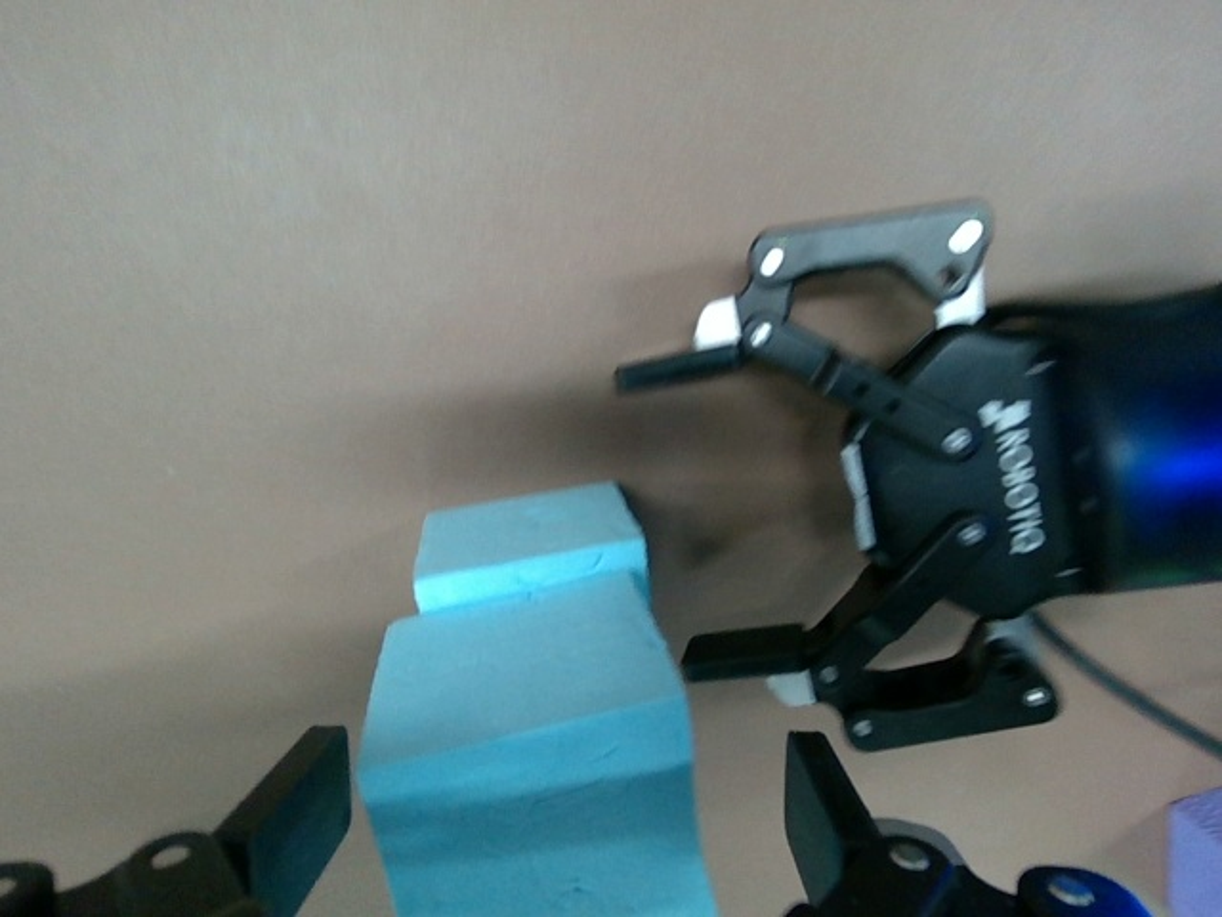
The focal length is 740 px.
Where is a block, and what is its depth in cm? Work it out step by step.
Pixel: (503, 549)
Endpoints: (416, 559), (642, 534)
Span in pixels = √((642 − 416)² + (559 − 534)²) = 227 px
Actual span ≈ 6.4 cm
Distance = focal length × actual span / span in pixels = 740 × 6.4 / 227 = 20.9 cm
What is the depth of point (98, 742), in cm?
24.6
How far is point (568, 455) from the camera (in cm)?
25.1
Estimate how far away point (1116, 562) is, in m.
0.16
